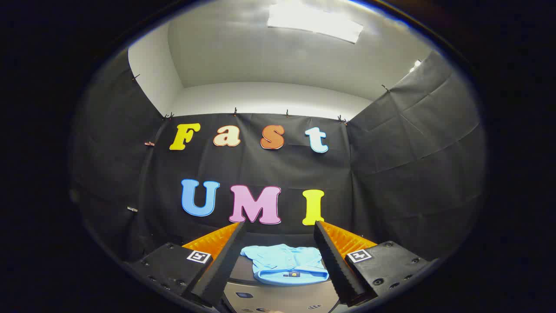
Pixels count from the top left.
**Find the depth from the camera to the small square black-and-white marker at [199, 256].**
roughly 6.0 cm

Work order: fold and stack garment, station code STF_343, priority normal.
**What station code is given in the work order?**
STF_343

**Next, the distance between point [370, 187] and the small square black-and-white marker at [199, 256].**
roughly 110.1 cm

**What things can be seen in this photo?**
Colourful letters on black curtains, a folded light blue garment, a ceiling light, and two gripper fingers with square markers.

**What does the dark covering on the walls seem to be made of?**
It seems to be made of black fabric, held up with clips.

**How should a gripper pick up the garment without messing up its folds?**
Slide under it or grip the folded layers together gently, then lift slowly while keeping it level.

